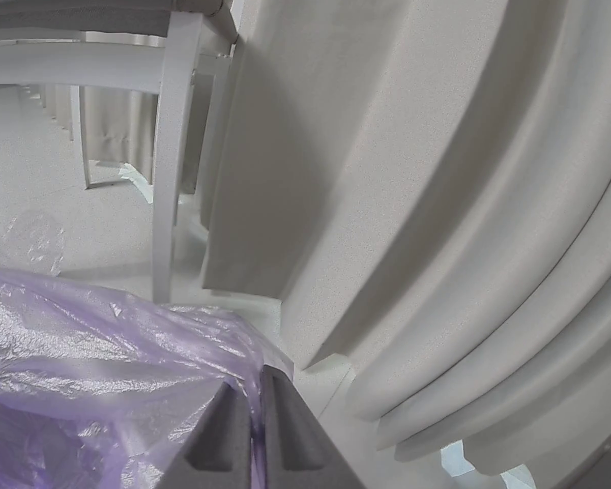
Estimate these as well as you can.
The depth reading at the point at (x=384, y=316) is 38 cm.
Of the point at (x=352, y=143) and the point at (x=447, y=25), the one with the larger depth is the point at (x=352, y=143).
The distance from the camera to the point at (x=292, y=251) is 43 cm.
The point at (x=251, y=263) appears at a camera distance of 43 cm.
